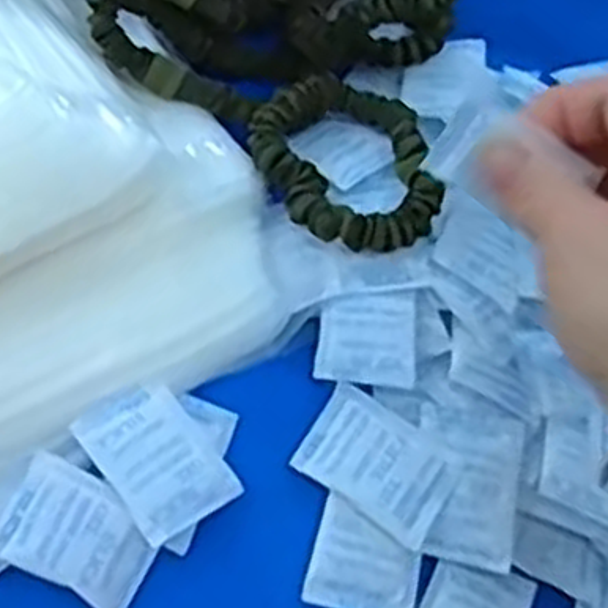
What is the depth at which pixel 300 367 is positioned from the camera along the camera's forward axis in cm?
37.4

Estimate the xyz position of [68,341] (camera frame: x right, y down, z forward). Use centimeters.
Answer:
(-7.6, 1.1, 35.7)

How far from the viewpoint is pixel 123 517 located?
13.56 inches

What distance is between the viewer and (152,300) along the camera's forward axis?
36.7 cm

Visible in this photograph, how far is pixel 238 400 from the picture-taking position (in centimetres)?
37.0

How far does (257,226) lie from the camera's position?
1.284 ft

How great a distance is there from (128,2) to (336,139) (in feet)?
0.302

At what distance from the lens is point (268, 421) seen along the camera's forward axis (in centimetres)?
36.6

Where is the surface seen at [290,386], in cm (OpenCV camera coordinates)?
(-0.5, 2.7, 37.1)

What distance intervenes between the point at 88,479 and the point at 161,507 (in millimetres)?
24

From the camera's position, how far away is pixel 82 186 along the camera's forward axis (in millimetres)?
353

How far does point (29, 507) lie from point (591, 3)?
323 mm

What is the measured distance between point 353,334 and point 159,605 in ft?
0.340

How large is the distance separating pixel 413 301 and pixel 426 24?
11.7 cm

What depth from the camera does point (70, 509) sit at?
1.123 feet

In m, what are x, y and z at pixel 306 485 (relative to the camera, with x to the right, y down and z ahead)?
(0.000, 0.056, 0.357)

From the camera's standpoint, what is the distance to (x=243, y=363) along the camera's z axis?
1.232 ft

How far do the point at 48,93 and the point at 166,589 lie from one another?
0.526ft
